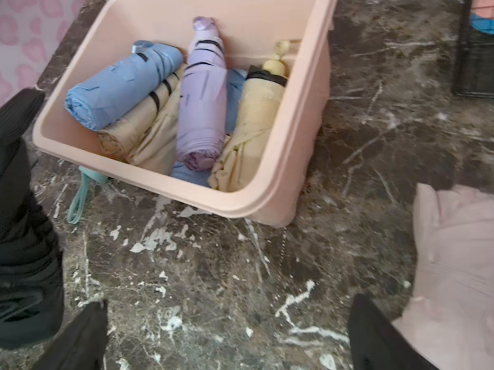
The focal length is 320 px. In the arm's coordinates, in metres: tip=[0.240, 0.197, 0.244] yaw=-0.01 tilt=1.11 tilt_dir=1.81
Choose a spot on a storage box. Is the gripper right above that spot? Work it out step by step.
Storage box: at (265, 6)
Spot straight below the gripper: (340, 353)
Gap right in the picture: about 0.001 m
Gap up in the picture: about 0.277 m
Picture right, in the arm's axes = (cos(yaw), sin(yaw)) = (cos(-0.01), sin(-0.01)) = (1.000, -0.010)
Picture up, in the arm's axes = (-sin(yaw), cos(yaw)) = (0.010, 1.000)
Move = gap right * picture right + gap up * picture up = 0.001 * (1.000, -0.010) + 0.277 * (0.010, 1.000) = (0.004, 0.277) m
Goal = tip + move = (0.240, 0.197) + (0.004, 0.277) = (0.244, 0.474) m
Length of the move = sqrt(0.004^2 + 0.277^2) = 0.277 m
Lined up (within 0.02 m)? 0.277 >= 0.02, so no
